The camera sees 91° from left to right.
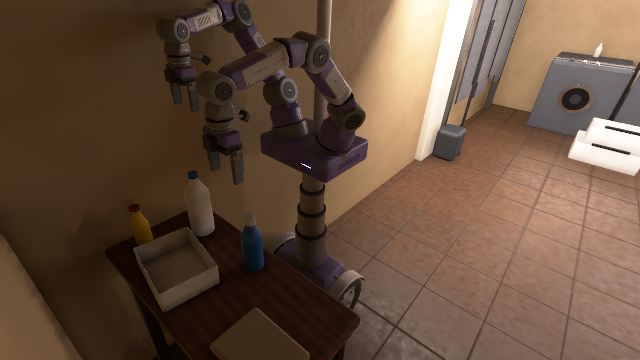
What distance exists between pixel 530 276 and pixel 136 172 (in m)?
2.447

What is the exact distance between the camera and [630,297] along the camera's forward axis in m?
2.047

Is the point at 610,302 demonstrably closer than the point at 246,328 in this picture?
No

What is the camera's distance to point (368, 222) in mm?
2584

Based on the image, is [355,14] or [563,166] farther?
[563,166]

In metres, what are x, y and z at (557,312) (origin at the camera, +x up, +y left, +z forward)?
(-0.810, -1.452, 1.925)

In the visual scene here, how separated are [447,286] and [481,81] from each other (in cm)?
320.0

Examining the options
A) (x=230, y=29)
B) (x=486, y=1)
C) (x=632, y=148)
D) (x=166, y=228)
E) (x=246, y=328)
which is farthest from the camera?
(x=632, y=148)

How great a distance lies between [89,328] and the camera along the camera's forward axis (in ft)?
4.125

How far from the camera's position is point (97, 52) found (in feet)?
3.106

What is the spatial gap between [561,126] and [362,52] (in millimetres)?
3922

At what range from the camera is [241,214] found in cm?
169.7

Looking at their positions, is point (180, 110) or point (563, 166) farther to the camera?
point (563, 166)

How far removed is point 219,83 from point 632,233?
3470 mm

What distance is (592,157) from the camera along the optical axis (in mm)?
3635

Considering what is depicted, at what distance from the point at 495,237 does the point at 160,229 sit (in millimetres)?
2391

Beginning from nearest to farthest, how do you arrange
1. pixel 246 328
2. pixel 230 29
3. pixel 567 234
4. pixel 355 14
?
1. pixel 246 328
2. pixel 230 29
3. pixel 355 14
4. pixel 567 234

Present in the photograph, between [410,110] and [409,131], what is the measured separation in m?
0.250

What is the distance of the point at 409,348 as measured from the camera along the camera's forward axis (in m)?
1.691

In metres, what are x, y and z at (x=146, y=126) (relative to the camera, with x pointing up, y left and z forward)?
(0.193, 0.627, 1.138)

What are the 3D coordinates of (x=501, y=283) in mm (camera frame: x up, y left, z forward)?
(-690, -1210, 2099)

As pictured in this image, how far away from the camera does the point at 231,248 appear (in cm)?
115.7

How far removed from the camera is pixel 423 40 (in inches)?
103.58
